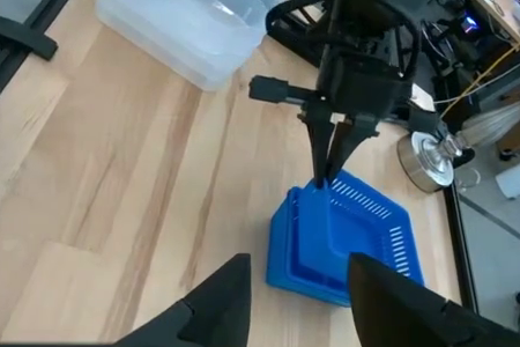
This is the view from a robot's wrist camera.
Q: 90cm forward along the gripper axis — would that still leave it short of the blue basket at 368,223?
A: No
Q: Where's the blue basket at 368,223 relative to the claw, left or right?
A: Right
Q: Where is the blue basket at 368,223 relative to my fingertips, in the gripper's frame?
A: 13.0cm to the right, 14.6cm down, 36.3cm forward
